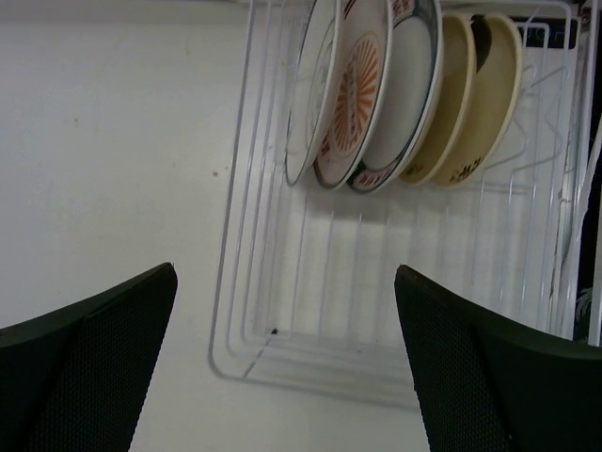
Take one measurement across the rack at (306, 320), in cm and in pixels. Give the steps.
Actual size ~ 38.5 cm
Edge pixels: (231, 181), (574, 212)
Size in pixels = sqrt((574 - 231)**2 + (212 - 181)**2) = 344 px
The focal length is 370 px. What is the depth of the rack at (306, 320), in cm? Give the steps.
Distance from the camera = focal length * actual size / size in pixels = 370 * 38.5 / 344 = 41.4 cm
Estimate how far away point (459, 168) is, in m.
0.344
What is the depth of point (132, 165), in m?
0.470
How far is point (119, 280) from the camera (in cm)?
46.4
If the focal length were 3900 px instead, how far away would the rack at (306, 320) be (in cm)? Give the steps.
Distance from the camera = focal length * actual size / size in pixels = 3900 * 38.5 / 344 = 436.5 cm
